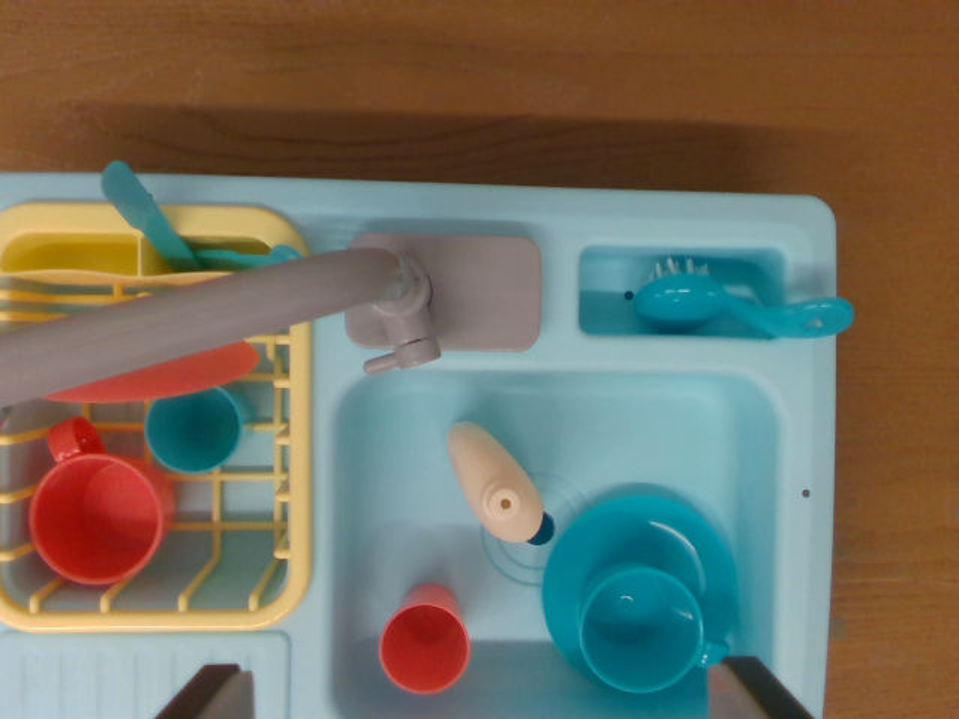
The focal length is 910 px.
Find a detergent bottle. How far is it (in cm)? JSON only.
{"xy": [492, 483], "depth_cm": 37.9}
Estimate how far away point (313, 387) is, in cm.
40.3
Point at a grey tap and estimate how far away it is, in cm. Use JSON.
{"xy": [210, 307], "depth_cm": 23.3}
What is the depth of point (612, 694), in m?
0.436
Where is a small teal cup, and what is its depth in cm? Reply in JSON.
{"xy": [192, 427], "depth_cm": 43.9}
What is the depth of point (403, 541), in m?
0.468
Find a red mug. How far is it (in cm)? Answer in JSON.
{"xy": [93, 517], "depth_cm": 45.6}
